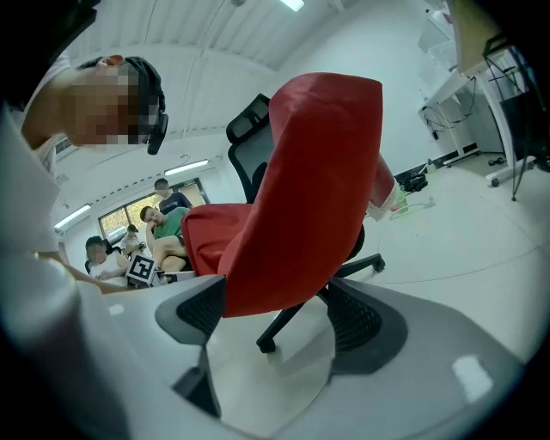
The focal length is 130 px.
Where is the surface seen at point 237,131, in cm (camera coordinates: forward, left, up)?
(67.2, 22.9, 50.0)

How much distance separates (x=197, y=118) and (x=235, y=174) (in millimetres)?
1893

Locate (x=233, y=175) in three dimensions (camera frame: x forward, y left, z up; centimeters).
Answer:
(381.1, 133.2, 126.5)

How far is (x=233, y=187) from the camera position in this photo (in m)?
4.048

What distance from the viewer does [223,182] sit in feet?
13.687

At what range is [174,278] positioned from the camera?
279 millimetres

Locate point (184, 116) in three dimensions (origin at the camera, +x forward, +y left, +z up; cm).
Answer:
(178.1, 173.8, 189.3)

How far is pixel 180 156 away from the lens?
272.7cm

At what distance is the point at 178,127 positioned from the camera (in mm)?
1928

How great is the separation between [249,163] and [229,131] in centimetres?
24.8

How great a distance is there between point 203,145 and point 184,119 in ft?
3.513

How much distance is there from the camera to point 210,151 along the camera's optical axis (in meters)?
3.368

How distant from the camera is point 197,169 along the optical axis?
11.992 ft

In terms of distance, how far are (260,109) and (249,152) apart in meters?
0.243

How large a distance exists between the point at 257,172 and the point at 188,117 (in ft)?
8.556

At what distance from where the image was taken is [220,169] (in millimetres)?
4094

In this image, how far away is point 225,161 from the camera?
3807 millimetres
